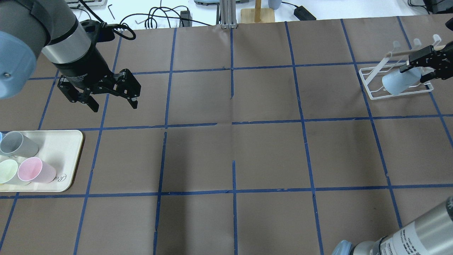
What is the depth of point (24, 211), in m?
0.80
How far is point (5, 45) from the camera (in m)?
0.26
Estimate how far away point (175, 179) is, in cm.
81.0
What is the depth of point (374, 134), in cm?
83.6
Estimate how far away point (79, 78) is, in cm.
43.6
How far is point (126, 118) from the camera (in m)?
0.91
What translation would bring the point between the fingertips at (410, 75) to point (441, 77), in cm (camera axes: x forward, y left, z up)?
-3.1, -7.0, -1.1
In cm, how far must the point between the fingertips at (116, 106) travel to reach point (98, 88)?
9.1
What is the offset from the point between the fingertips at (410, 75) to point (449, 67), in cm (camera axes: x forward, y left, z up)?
-8.9, -4.3, 0.5
